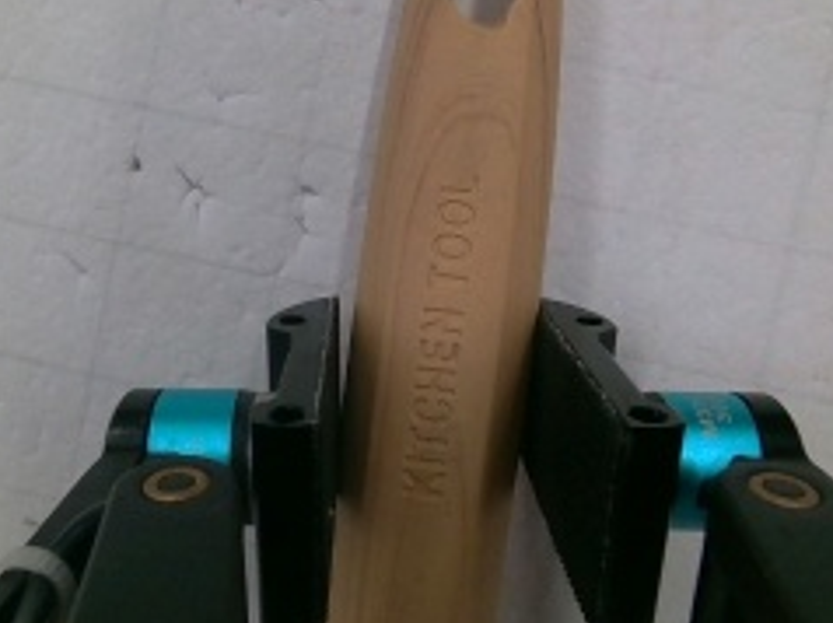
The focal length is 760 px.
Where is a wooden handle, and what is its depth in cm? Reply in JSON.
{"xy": [460, 190], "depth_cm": 8.3}
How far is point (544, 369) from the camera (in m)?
0.08
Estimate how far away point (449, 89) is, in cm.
8.4
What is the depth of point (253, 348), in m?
0.11
